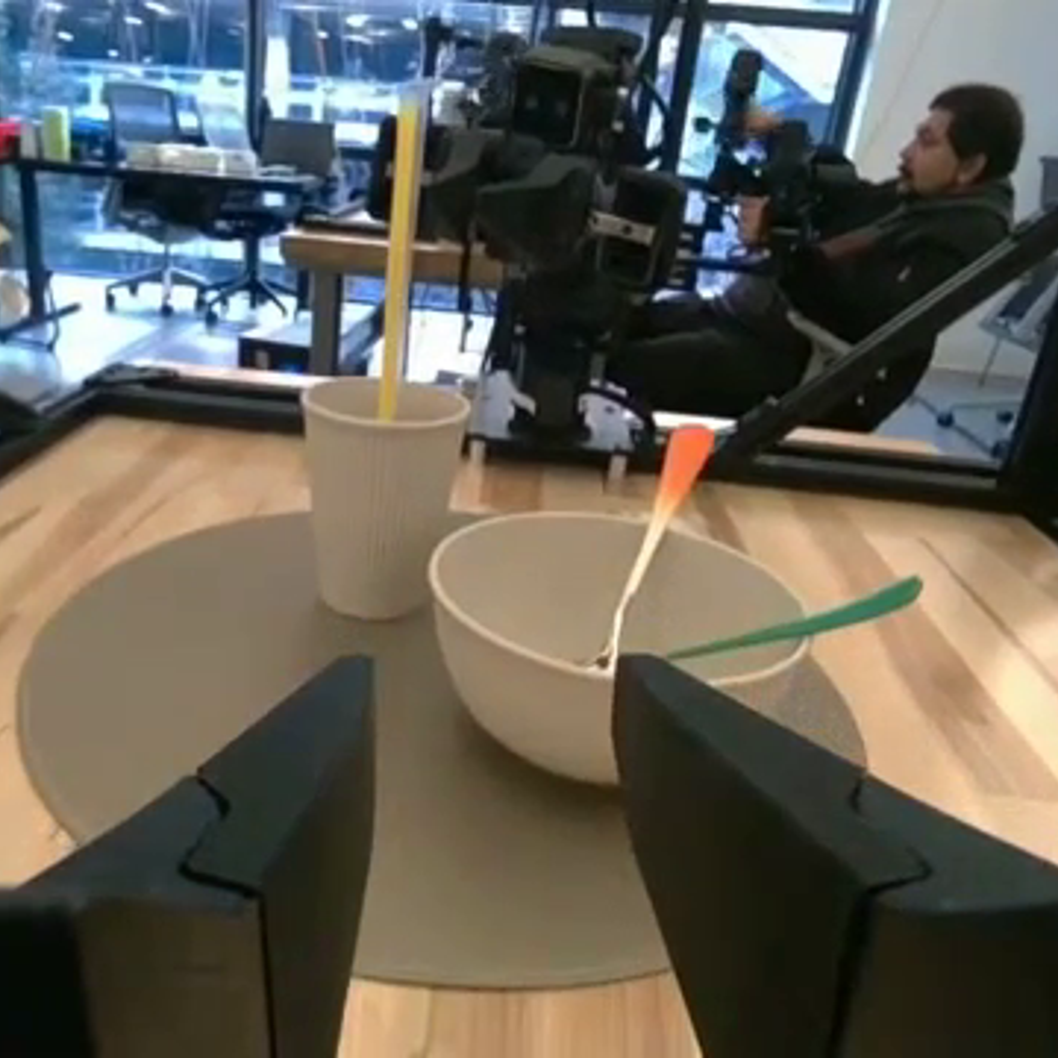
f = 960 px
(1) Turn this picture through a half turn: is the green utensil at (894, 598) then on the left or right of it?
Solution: Left.
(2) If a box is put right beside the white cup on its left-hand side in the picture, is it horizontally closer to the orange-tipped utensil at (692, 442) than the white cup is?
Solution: No.
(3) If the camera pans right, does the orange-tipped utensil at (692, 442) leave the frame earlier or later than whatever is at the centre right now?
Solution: Later.
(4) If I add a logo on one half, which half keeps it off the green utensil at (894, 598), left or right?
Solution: Left.
